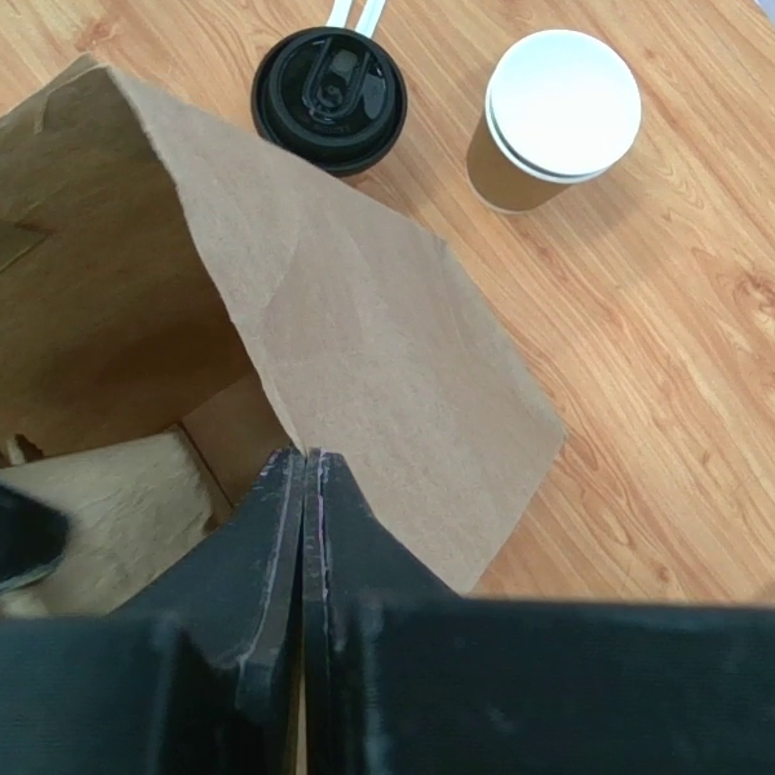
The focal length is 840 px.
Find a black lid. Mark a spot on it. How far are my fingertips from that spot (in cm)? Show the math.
Where the fingertips would meet: at (299, 470), depth ≈ 14.9 cm
Black lid: at (328, 91), depth ≈ 46.4 cm
Forward = object depth − fingertip depth = 46.4 − 14.9 = 31.5 cm
Right of the fingertips ≈ 1.5 cm
Down from the fingertips ≈ -17.5 cm
Total distance = √(forward² + right² + down²) = √(31.5² + 1.5² + (-17.5)²) = 36.1 cm
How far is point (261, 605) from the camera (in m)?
0.08
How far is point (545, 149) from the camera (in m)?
0.47
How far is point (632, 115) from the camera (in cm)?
47.8
